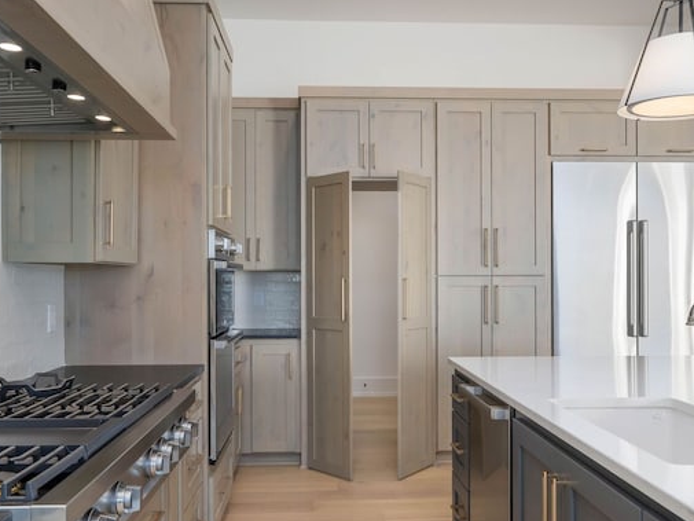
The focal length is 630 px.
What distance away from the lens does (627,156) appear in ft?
14.1

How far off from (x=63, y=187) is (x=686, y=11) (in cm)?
457

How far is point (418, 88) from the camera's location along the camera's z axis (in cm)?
424

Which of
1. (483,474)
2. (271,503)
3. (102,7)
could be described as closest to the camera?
(102,7)

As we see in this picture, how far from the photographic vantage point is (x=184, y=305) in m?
2.78

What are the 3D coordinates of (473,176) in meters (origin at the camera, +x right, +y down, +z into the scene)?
(0.86, -0.57, 4.30)

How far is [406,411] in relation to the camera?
4010 millimetres

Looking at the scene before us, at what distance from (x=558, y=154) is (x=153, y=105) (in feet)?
10.3

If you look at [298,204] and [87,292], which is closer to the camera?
[87,292]

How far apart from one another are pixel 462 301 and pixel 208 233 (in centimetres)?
205

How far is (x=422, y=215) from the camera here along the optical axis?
4.17 metres

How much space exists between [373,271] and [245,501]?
3.32 metres

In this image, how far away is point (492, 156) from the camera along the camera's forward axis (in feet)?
14.1

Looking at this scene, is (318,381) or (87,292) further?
(318,381)

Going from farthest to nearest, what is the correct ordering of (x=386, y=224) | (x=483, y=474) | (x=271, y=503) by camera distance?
(x=386, y=224), (x=271, y=503), (x=483, y=474)

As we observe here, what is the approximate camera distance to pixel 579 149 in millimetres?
4300

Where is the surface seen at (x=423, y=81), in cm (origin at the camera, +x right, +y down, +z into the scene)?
(59, -138, 488)

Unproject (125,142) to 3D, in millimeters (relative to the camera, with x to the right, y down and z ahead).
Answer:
(-909, -485, 2607)

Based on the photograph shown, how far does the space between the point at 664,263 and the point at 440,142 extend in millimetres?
1707

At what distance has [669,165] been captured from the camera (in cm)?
424

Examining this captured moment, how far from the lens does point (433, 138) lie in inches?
169

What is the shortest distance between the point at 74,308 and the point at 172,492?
1.07 metres

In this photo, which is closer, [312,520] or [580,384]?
[580,384]
